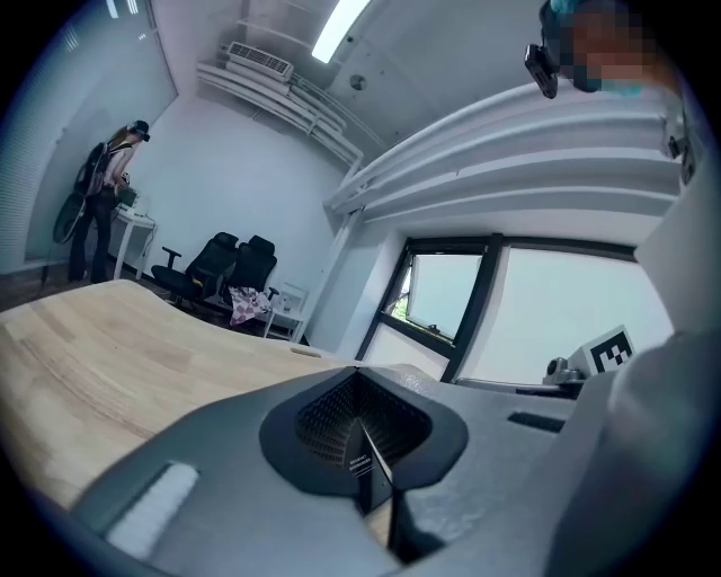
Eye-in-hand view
extra camera distance the spot at [320, 143] compared to the spot at [416, 349]:
82 cm
spatial distance the spot at [362, 153] to the spot at [299, 238]:
150 cm
the spot at [320, 143] to the spot at [423, 182] dist:
205 cm
measured distance the spot at [361, 158] to the spot at [416, 349]:
248 cm
